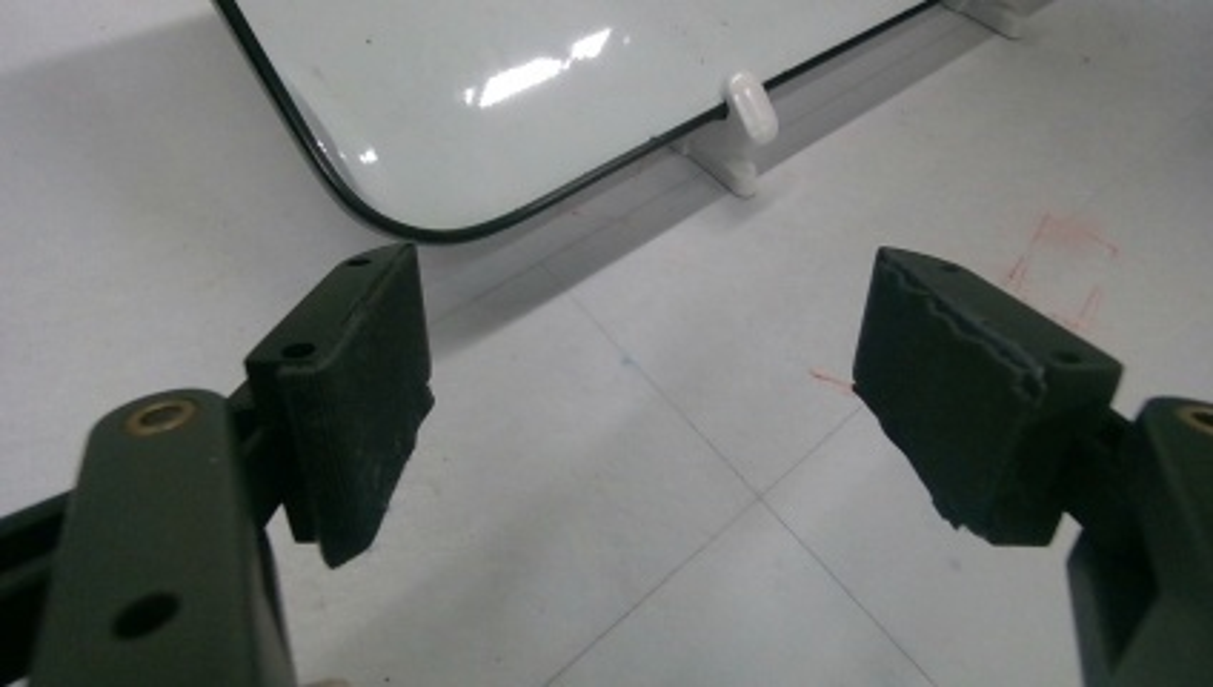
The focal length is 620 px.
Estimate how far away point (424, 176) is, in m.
0.15
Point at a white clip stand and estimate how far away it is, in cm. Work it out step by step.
Position in the image: (722, 144)
Endpoints: (713, 174), (769, 98)
Apparent size = sqrt((769 - 713)^2 + (174 - 98)^2) = 94 px
Real size ≈ 3.1 cm
Depth = focal length * real size / apparent size = 620 * 3.1 / 94 = 20.4 cm
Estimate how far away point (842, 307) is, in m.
0.19
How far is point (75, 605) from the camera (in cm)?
4.9
